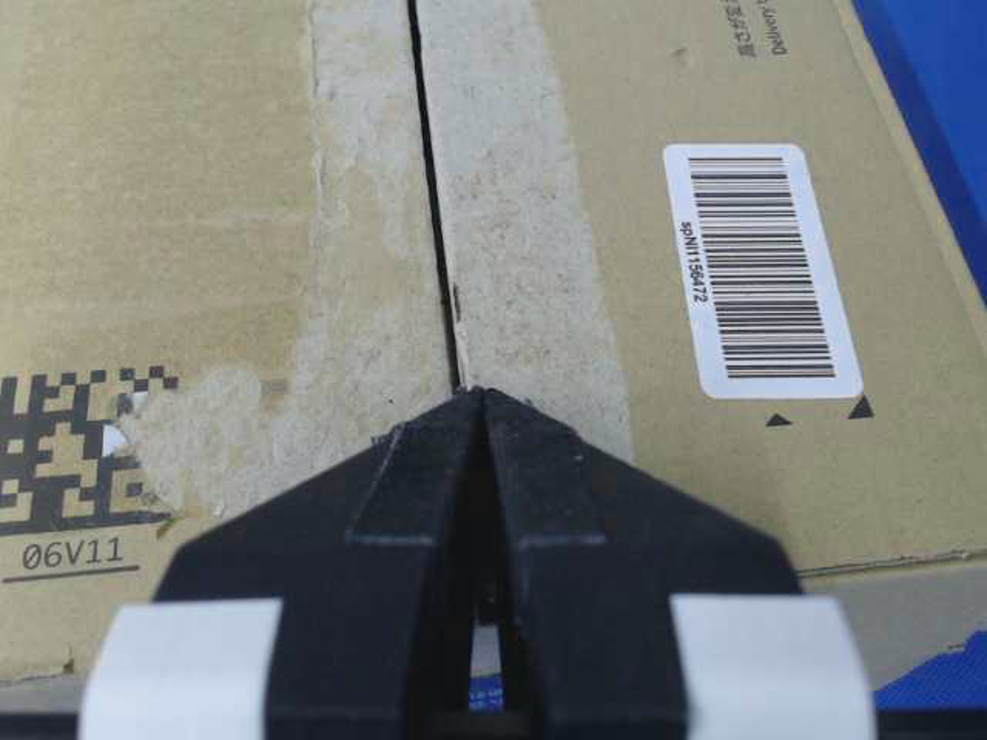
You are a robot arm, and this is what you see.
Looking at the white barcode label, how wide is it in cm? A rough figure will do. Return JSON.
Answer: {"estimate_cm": 3}
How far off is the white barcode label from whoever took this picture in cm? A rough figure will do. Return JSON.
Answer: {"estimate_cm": 19}
